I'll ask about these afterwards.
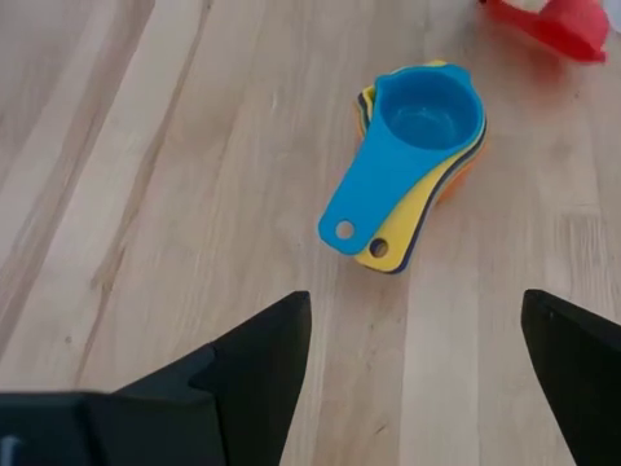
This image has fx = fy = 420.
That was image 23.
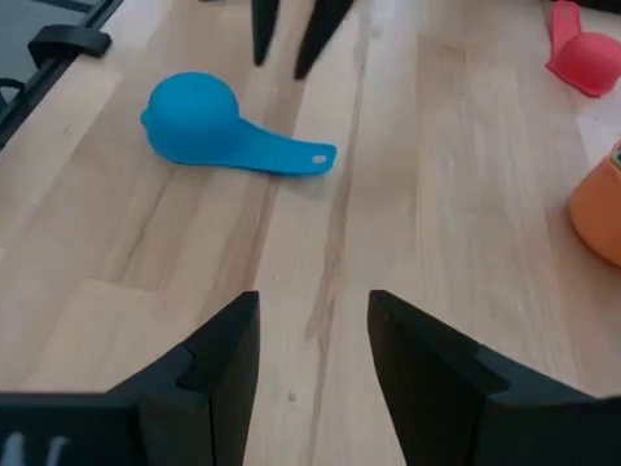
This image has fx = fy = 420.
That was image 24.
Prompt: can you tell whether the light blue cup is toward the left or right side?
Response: left

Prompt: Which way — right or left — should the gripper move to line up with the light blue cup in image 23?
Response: right

